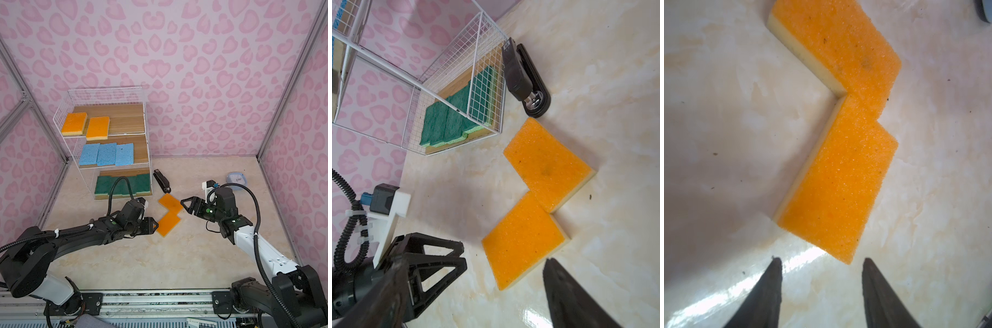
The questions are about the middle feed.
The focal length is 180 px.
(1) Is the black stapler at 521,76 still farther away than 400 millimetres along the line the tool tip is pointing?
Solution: No.
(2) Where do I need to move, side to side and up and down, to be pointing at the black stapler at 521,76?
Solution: 67 millimetres right, 76 millimetres up.
